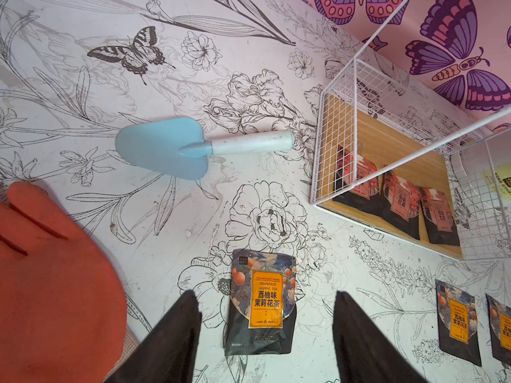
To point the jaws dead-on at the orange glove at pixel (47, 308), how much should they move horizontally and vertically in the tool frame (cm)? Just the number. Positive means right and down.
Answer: (-16.5, 7.6)
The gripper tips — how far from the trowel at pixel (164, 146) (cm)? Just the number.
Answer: 20.3
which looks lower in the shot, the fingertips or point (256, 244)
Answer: the fingertips
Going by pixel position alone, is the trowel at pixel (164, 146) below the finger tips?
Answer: no
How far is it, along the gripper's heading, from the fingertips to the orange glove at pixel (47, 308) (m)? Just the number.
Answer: 0.050
